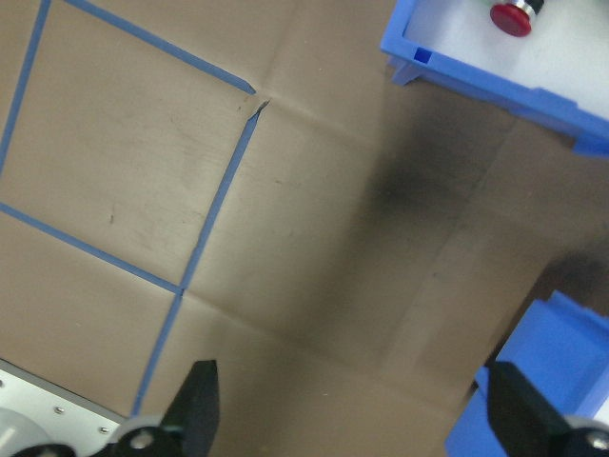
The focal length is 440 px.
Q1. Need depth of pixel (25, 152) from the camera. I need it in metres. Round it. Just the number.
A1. 0.48

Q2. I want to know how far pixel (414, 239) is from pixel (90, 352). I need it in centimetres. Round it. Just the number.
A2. 41

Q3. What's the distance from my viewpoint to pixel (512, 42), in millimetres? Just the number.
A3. 406

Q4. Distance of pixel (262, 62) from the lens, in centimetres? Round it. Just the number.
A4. 44

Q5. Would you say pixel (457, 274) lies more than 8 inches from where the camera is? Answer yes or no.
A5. yes

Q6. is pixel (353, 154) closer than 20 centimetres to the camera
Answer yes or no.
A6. no

